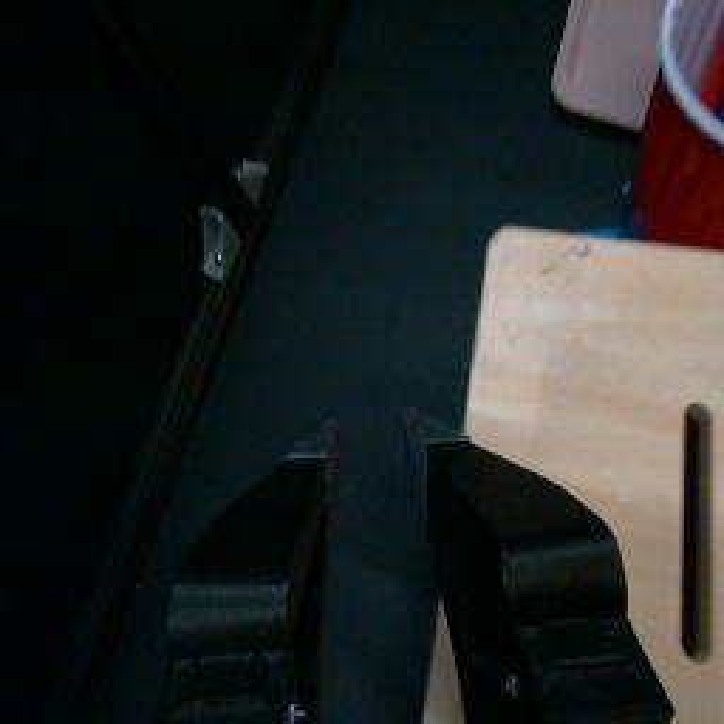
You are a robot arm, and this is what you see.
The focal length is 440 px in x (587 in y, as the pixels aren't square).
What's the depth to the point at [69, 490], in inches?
13.0 in

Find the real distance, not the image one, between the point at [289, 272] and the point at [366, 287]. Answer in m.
0.080 m

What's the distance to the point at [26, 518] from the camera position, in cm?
30.4 cm

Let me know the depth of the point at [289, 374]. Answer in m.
0.398 m

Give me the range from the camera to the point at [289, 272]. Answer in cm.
43.0 cm

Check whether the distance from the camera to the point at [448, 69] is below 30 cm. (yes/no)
no

